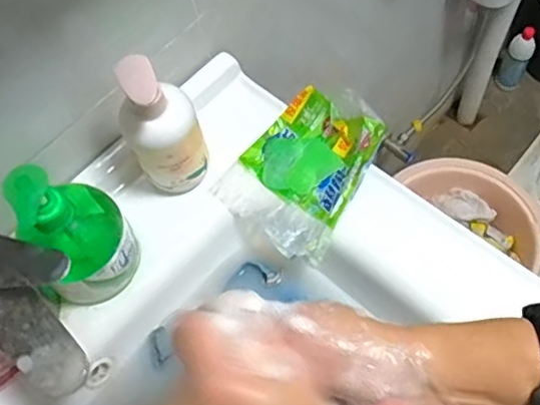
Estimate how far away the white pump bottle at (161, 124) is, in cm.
50.8
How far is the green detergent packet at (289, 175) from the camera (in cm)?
56.0
